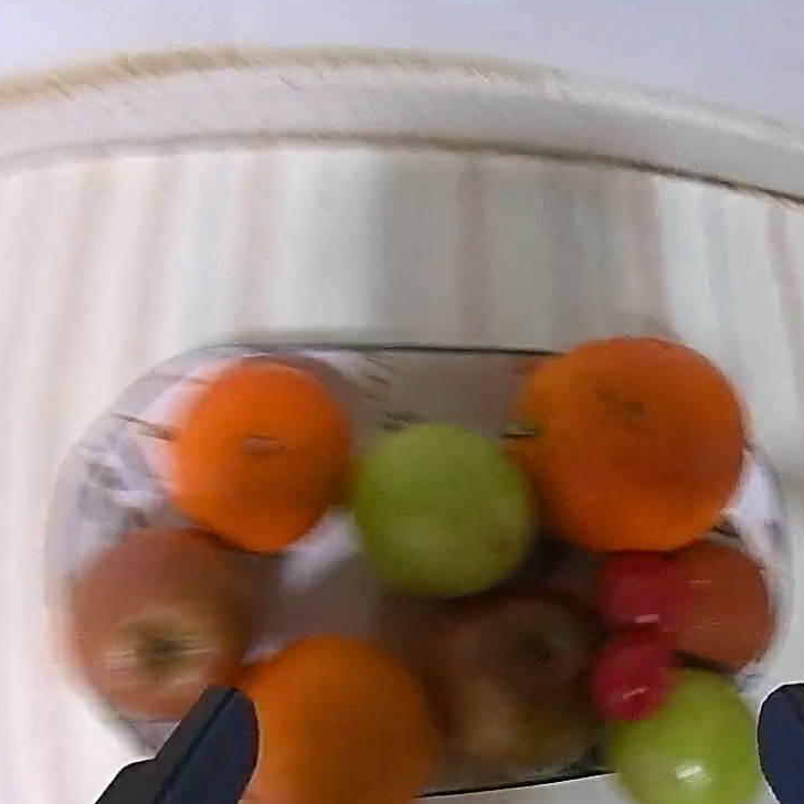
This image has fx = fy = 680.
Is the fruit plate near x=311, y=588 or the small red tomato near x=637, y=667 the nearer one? The small red tomato.
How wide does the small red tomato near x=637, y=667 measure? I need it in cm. Approximately 2.4 cm.
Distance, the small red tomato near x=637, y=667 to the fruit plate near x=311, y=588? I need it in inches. Approximately 4.5 in.
